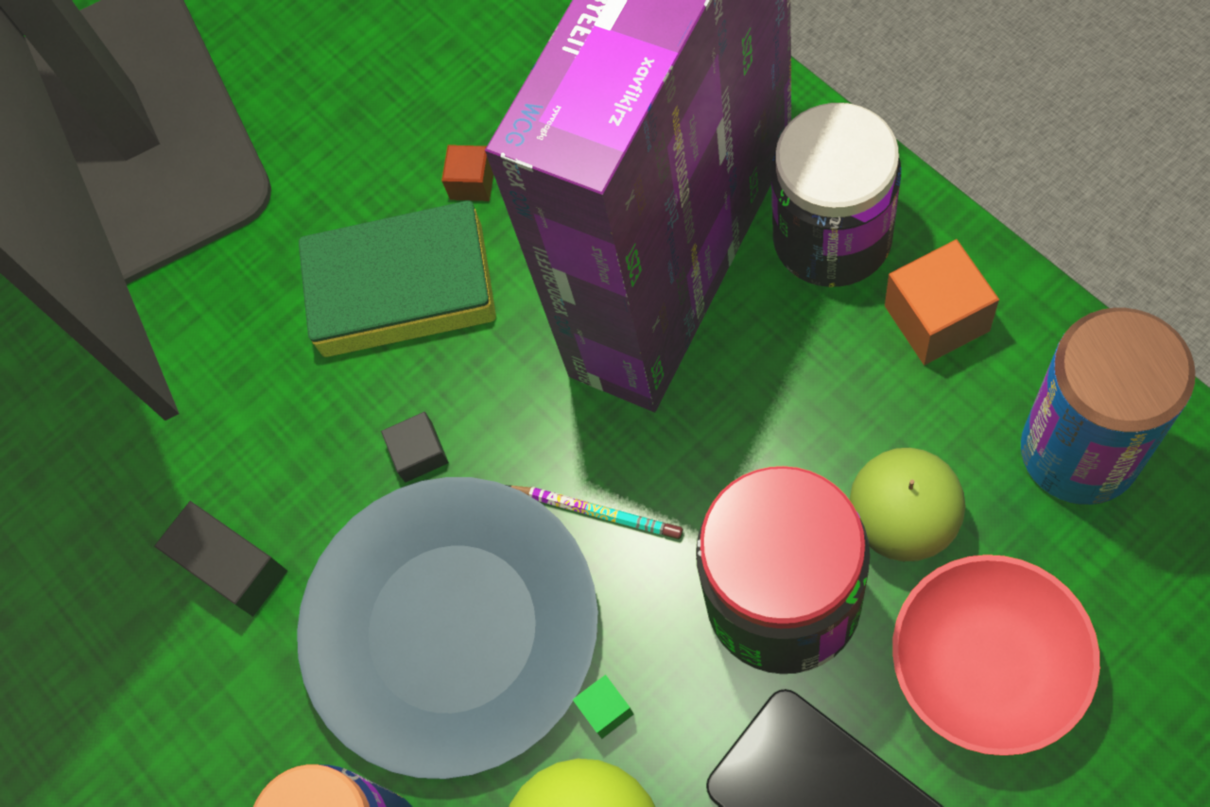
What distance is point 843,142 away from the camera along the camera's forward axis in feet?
2.581

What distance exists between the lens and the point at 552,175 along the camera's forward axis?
61.8cm

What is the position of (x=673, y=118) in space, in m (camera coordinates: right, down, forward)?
(0.032, -0.132, 0.661)

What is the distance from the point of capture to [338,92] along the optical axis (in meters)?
0.961

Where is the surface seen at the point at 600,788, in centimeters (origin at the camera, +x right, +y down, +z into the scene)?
(-0.2, 18.9, 70.1)

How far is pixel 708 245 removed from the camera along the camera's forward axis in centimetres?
80.9

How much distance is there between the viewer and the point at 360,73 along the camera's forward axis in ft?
3.166

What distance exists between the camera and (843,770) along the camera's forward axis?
74.9cm

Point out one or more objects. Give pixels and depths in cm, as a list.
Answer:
- jar [835, 194]: 77.5 cm
- box [221, 558]: 81.2 cm

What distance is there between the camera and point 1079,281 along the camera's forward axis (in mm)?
1585

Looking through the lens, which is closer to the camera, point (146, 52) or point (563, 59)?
point (563, 59)

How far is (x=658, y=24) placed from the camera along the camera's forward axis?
64.1cm

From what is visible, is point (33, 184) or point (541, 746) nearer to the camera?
point (33, 184)

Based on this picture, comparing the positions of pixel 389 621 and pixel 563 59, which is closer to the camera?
pixel 563 59

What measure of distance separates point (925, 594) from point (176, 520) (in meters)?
0.424

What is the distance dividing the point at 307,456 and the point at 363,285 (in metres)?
0.109

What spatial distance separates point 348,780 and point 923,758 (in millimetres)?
300

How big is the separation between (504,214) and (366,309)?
0.113 metres
